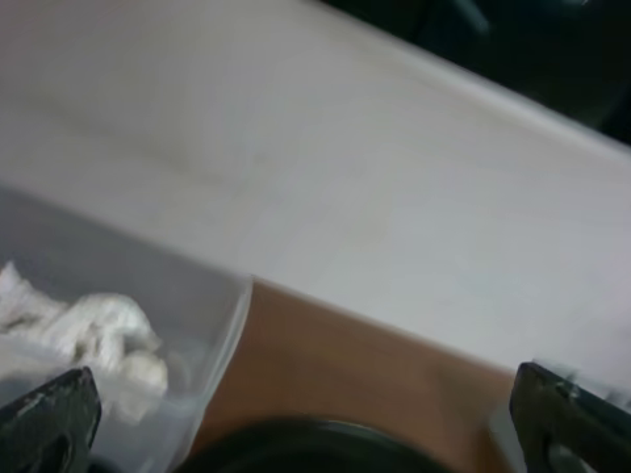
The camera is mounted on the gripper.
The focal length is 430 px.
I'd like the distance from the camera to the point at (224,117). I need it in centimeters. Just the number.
58.1
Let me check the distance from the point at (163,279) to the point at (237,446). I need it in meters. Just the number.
0.166
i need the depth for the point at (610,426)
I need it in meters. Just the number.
0.067
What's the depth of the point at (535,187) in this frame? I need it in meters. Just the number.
0.627
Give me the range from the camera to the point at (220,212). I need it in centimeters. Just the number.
62.1
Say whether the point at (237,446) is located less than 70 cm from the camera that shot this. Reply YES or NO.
YES
